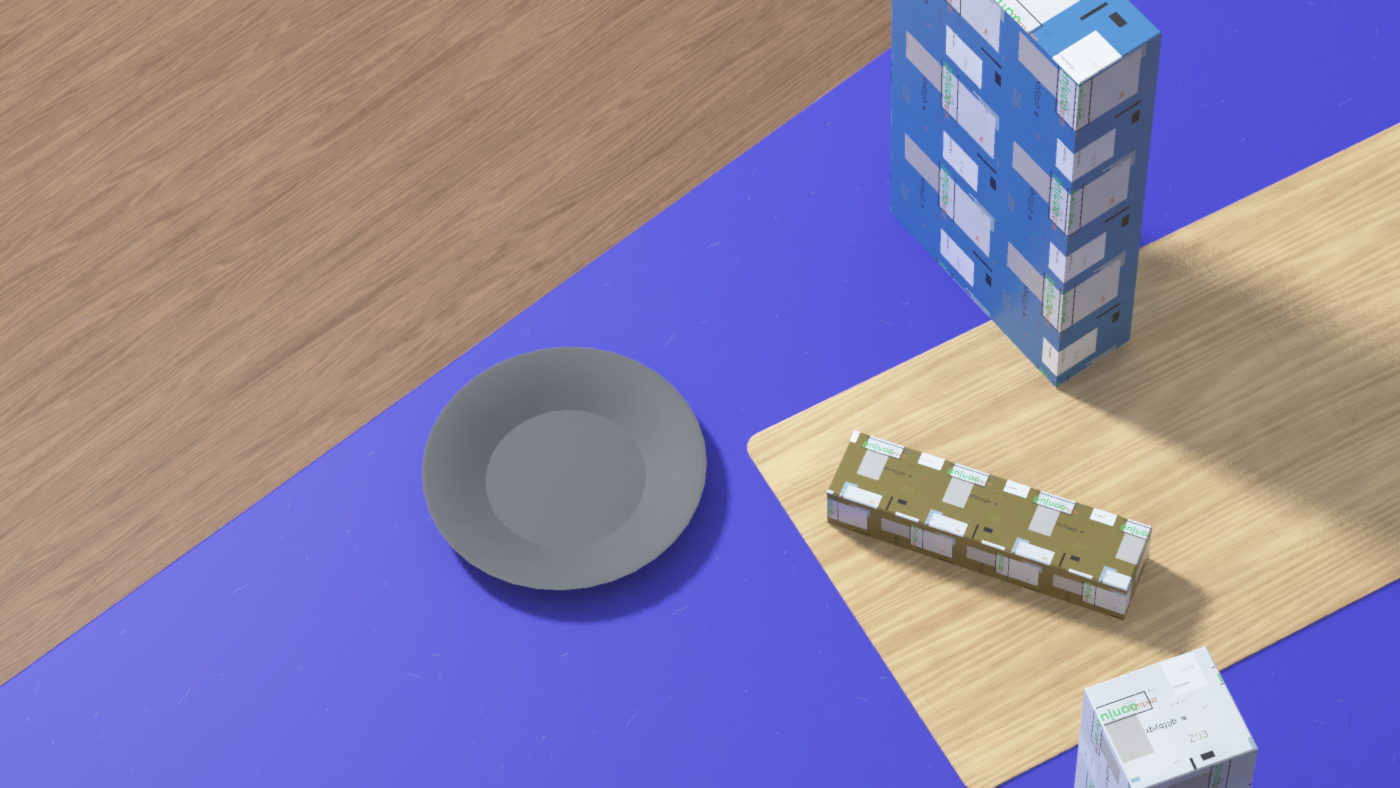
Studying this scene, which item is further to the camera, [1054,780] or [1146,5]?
[1146,5]

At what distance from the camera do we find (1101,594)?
224.7 centimetres

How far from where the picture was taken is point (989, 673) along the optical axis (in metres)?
2.247

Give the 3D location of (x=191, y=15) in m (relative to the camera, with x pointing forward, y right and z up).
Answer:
(3.594, -0.490, 0.365)

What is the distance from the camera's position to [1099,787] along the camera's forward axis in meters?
2.068

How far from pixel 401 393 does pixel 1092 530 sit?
1211 mm

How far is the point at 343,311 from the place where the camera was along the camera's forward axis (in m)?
3.402

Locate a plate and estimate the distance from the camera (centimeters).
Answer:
(564, 468), 233.4 centimeters

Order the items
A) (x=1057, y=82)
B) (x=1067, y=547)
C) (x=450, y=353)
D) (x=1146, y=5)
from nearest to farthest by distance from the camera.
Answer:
(x=1057, y=82) → (x=1067, y=547) → (x=1146, y=5) → (x=450, y=353)

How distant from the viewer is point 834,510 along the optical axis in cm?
229.1

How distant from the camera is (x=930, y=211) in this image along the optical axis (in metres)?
2.374

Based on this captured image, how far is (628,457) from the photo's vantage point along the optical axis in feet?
7.667

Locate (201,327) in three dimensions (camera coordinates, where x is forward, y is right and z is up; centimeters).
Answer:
(339.8, -45.4, 6.1)

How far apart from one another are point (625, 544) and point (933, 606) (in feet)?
0.634

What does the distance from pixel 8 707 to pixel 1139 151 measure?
0.759 metres

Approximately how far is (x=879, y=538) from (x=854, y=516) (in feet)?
0.077

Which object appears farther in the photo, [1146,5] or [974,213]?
[1146,5]

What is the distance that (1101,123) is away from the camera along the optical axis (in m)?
2.138
